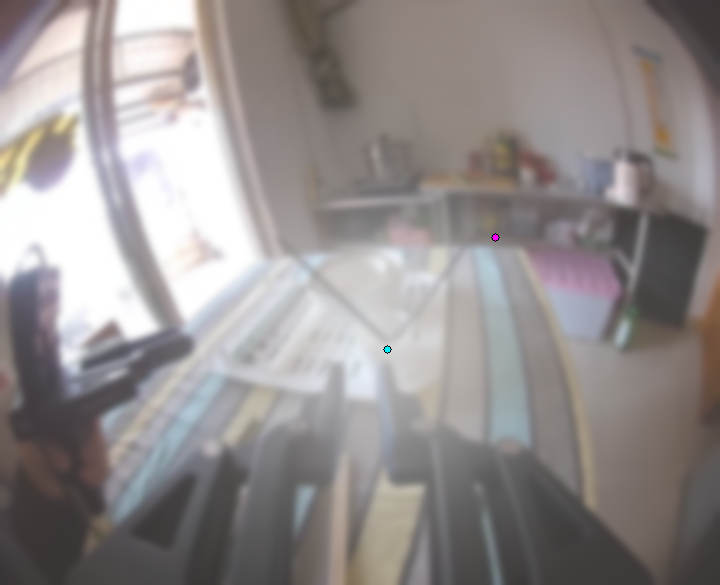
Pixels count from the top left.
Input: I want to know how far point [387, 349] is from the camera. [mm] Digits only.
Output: 288
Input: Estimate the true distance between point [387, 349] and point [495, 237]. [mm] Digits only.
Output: 1368
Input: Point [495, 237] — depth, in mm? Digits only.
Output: 1371
